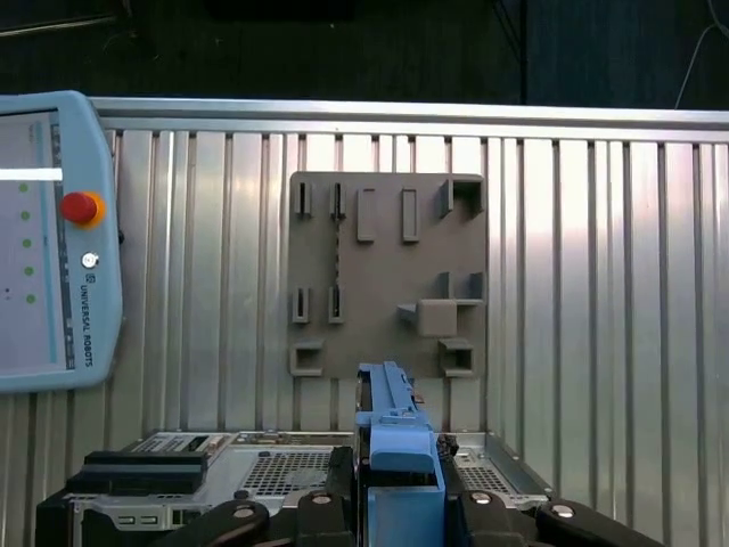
(1) Okay, the teach pendant at (x=46, y=228) versus pixel (x=636, y=80): which one's closer to the camera? Return JSON.
Solution: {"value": "teach pendant at (x=46, y=228)"}
(2) Say which is nearer to the lens: the fixture plate at (x=387, y=275) or pixel (x=105, y=509). Return JSON.
Solution: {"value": "pixel (x=105, y=509)"}
(3) Depth to pixel (x=550, y=348), please. Answer in centimetres. A rough figure will do. Return JSON.
Solution: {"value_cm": 48}
(4) What distance is pixel (x=609, y=509) from the camera at? Answer in centimetres. A rough figure will do. Return JSON.
Solution: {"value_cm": 48}
(5) Is pixel (x=705, y=223) in excess of 20 centimetres from the lens? Return JSON.
Solution: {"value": true}
